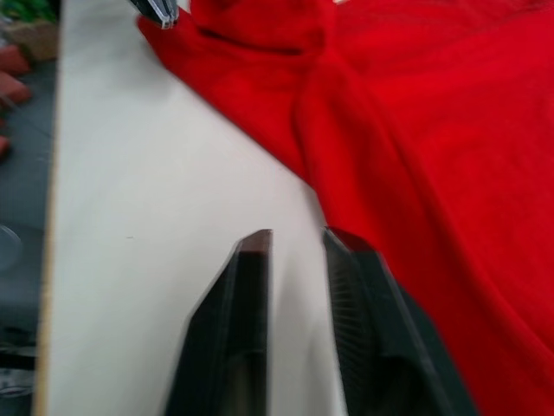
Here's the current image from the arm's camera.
- Okay, how far behind the red hem at <415, 225> does the spot at <124, 90> sit?
- About 7.9 cm.
- What depth would a depth sensor at the camera report for the spot at <289, 42>?
- About 20.8 cm.
- If you stretched a string from the spot at <418, 173> straight to the red hem at <415, 225>, how long would it be?
- About 2.4 cm.
- how far away is the spot at <381, 41> from the camera in this shot
- About 22.5 cm.
- Tell me whether the spot at <67, 318> is closer to the camera than the spot at <418, 173>. Answer yes or no.
- Yes.
